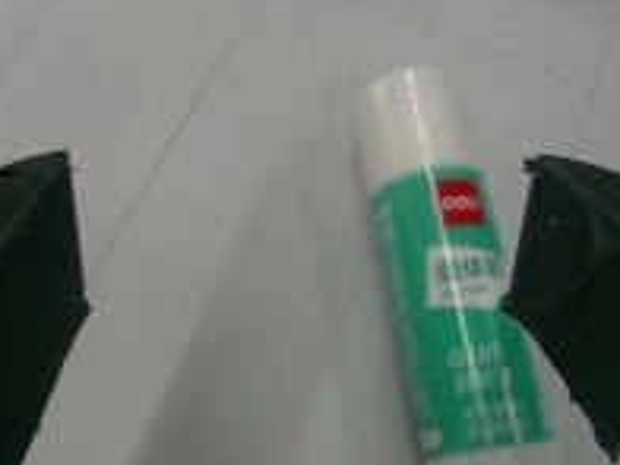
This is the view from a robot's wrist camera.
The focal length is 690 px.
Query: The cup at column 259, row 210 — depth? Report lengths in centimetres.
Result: no cup in view
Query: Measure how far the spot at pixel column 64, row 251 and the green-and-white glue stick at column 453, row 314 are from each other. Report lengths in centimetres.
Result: 7.4 cm
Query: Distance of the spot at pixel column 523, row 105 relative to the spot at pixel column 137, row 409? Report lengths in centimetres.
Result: 12.4 cm
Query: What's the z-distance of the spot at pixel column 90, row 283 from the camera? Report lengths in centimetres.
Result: 15.7 cm
